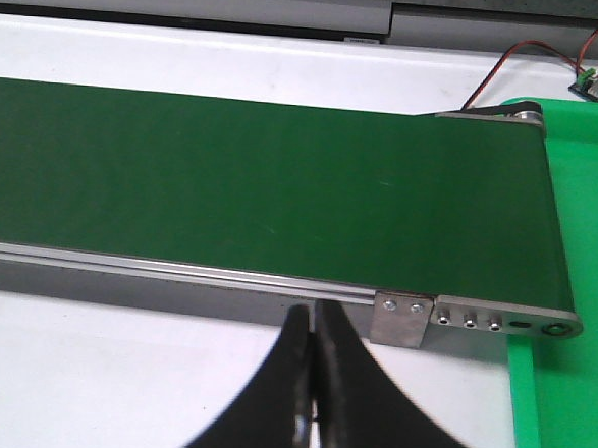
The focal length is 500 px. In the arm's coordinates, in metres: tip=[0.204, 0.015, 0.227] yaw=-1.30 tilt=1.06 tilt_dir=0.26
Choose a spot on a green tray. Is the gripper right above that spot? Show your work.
Green tray: at (590, 278)
Going straight down, the gripper lands: below the image
Error right in the image ≈ 0.192 m
Error up in the image ≈ 0.140 m
Image right, in the arm's axes = (cos(yaw), sin(yaw)) = (cos(-1.30), sin(-1.30)) = (0.267, -0.964)
Image up, in the arm's axes = (-sin(yaw), cos(yaw)) = (0.964, 0.267)
Move = error right × image right + error up × image up = 0.192 × (0.267, -0.964) + 0.140 × (0.964, 0.267) = (0.186, -0.148) m
Goal = tip + move = (0.204, 0.015) + (0.186, -0.148) = (0.390, -0.133) m
Length of the move = √(0.186² + (-0.148)²) = 0.238 m
Lined up (within 0.02 m)? 0.238 ≥ 0.02, so no
